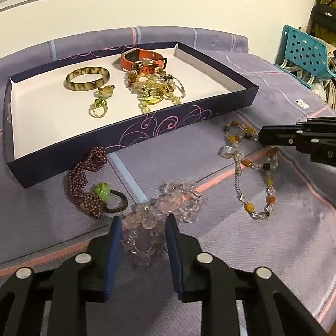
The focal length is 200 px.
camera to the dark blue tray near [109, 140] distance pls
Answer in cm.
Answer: Approx. 15.3 centimetres.
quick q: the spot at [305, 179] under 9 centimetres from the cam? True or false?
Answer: False.
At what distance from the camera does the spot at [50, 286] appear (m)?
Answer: Approx. 0.056 metres.
